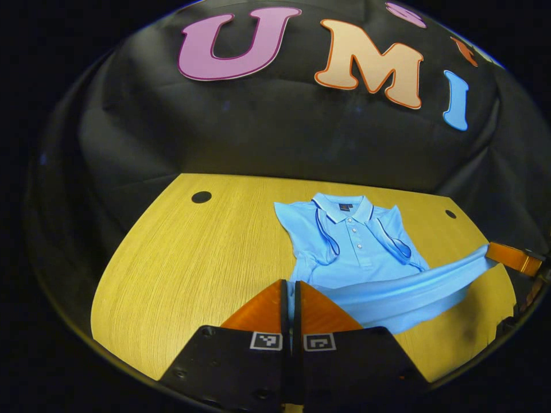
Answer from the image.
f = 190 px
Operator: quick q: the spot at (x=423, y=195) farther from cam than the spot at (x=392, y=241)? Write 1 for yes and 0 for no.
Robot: 1
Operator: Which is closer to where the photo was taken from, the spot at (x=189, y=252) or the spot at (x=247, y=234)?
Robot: The spot at (x=189, y=252) is in front.
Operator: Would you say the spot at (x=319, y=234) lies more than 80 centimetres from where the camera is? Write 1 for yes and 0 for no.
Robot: 0
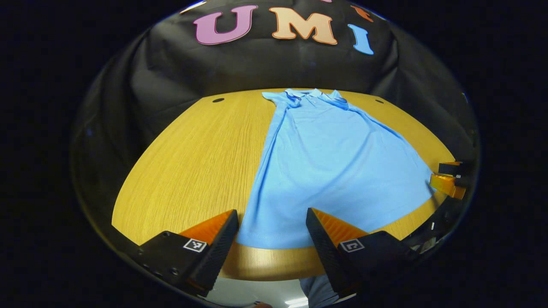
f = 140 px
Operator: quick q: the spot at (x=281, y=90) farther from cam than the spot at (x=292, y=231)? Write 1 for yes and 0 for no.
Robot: 1
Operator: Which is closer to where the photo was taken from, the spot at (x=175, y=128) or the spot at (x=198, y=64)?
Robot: The spot at (x=175, y=128) is in front.
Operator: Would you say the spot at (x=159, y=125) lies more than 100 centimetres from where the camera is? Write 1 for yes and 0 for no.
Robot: 0
